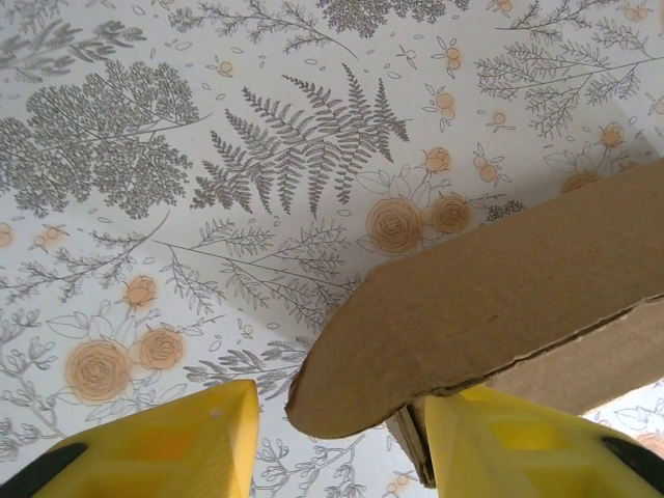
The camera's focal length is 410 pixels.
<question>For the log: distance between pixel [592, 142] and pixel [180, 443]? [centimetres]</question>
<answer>About 34 centimetres, straight-line.</answer>
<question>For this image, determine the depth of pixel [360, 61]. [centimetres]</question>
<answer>I'd say 29 centimetres.</answer>
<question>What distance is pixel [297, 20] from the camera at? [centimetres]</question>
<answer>Estimated at 28 centimetres.</answer>
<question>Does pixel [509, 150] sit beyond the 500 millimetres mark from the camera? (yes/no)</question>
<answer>no</answer>
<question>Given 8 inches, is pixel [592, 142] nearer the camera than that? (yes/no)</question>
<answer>no</answer>
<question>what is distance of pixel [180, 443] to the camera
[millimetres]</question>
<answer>It's roughly 72 millimetres from the lens.</answer>
